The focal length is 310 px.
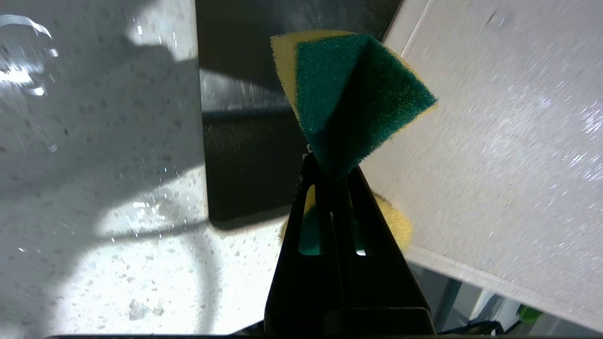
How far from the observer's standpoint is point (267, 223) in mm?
211
